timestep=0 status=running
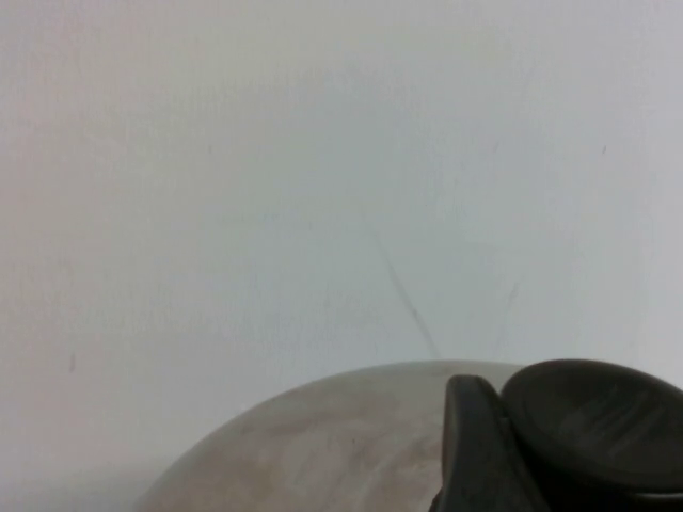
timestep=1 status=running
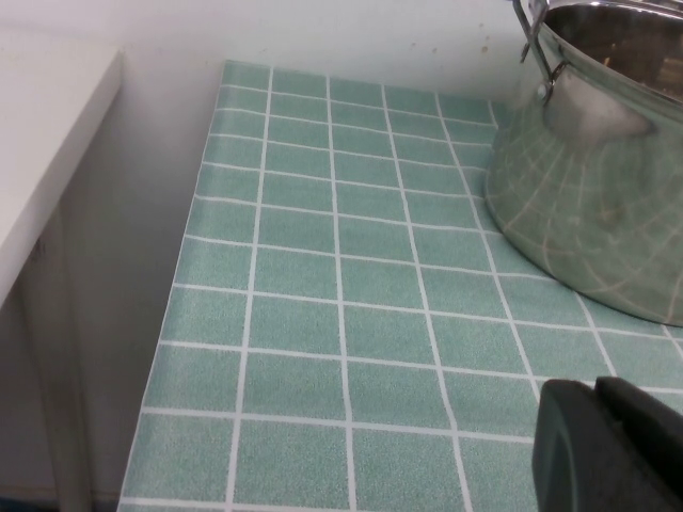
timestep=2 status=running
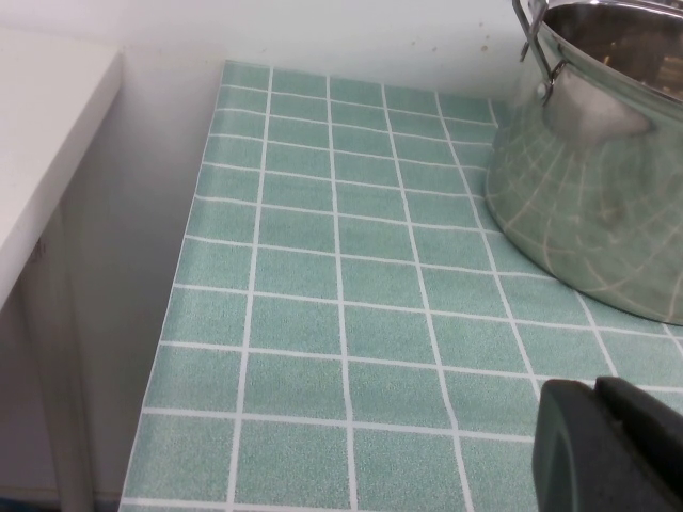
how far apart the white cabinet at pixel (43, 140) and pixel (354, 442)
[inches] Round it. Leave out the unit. 11
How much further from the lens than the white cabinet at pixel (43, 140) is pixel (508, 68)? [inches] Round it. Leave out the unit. 6
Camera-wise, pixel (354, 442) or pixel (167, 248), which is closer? pixel (354, 442)
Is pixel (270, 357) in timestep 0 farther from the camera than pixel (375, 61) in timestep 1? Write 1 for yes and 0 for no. 0
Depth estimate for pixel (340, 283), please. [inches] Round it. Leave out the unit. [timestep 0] 12
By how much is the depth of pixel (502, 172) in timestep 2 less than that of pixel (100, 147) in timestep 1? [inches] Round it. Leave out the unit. 7
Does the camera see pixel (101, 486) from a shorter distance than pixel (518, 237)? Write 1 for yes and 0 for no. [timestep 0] 1
